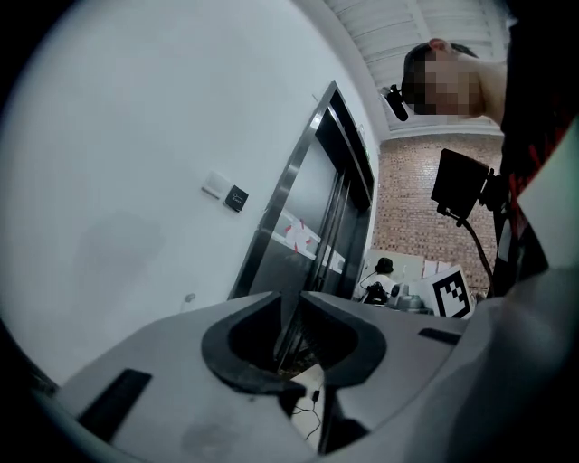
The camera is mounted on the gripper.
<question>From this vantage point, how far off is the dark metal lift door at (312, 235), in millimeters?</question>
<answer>1277 mm</answer>
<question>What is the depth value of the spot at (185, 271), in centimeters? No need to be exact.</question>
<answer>42 cm</answer>
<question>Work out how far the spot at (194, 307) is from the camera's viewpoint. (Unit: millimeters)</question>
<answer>437 mm</answer>
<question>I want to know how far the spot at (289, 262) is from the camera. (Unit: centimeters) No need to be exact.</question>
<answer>107 cm</answer>
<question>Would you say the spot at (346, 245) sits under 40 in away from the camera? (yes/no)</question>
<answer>No</answer>
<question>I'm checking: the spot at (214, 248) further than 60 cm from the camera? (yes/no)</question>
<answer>No</answer>
